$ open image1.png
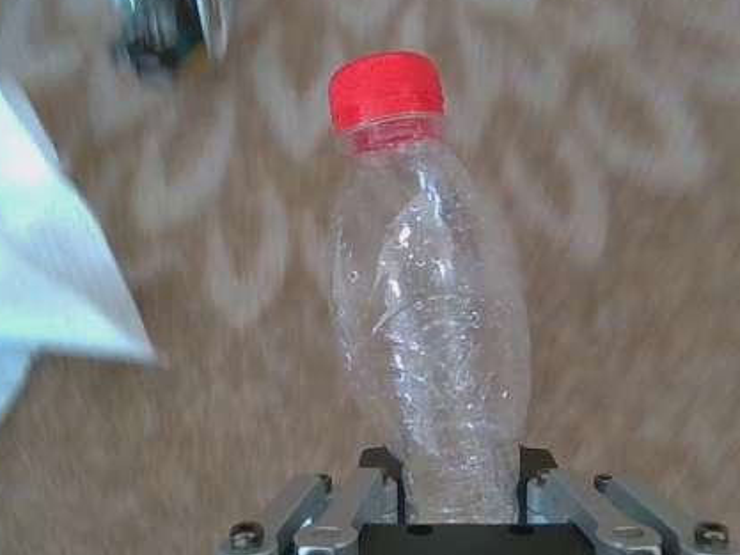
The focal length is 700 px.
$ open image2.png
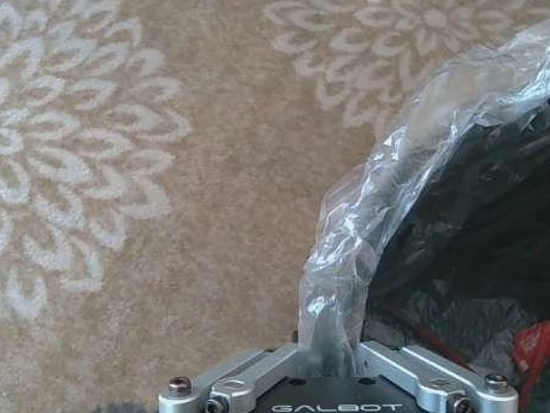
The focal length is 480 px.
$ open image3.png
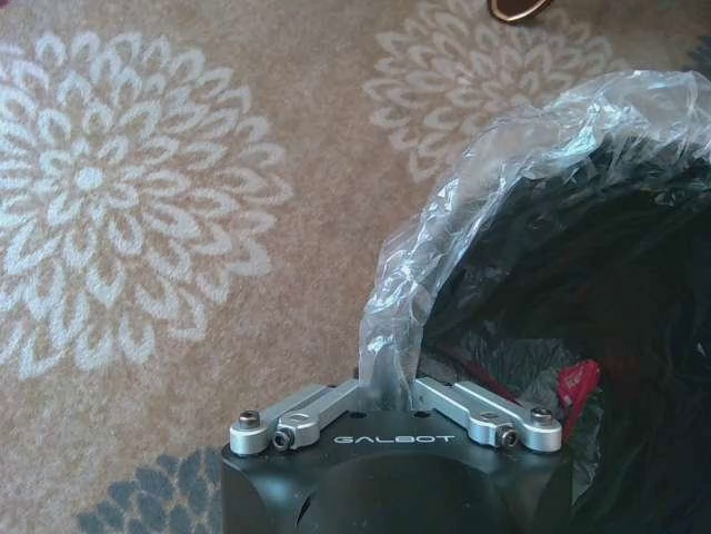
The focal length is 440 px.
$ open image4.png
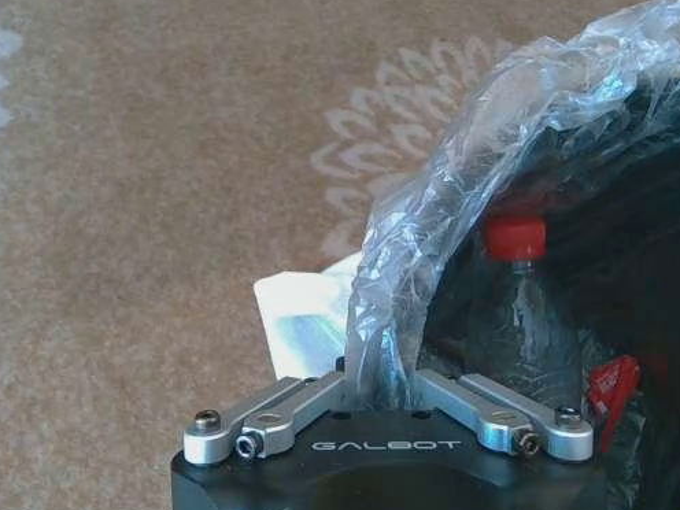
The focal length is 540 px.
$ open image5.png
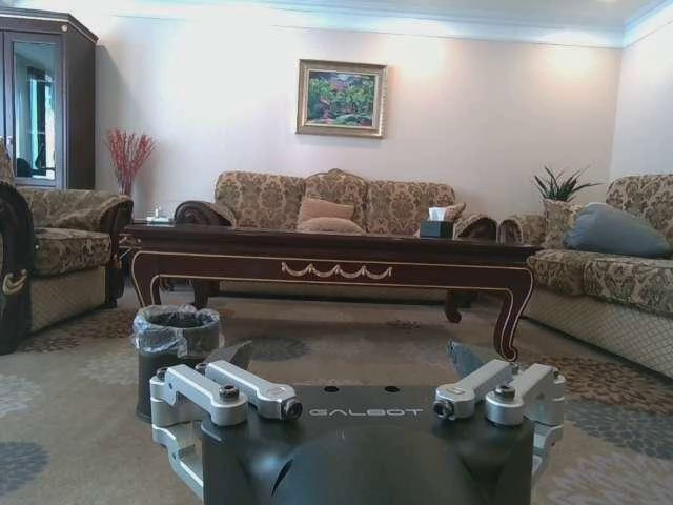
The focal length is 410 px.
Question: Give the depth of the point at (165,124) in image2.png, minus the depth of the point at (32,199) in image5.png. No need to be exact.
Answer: -169 centimetres

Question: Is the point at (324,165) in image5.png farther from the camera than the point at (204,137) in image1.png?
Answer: yep

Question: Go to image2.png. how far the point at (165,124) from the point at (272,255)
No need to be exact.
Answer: 19 centimetres

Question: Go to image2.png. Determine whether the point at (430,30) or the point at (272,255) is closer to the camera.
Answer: the point at (272,255)

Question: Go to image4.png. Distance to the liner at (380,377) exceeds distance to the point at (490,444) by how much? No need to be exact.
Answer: 4 centimetres

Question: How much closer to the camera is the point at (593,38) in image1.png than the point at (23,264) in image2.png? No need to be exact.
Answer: 19 centimetres

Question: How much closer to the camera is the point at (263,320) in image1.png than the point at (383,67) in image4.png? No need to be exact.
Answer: 35 centimetres

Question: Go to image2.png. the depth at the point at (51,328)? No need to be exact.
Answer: 45 centimetres

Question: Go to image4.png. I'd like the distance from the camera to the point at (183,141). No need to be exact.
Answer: 54 centimetres

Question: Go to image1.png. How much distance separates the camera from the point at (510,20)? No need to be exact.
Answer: 28 centimetres

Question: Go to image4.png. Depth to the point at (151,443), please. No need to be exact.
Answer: 43 centimetres

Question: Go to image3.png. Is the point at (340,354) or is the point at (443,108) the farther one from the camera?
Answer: the point at (443,108)

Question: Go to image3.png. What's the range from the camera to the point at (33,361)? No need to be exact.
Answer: 43 centimetres

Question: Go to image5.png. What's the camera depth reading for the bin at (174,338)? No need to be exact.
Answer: 106 centimetres

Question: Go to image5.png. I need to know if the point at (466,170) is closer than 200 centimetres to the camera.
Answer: nope

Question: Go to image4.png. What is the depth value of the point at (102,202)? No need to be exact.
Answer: 50 centimetres

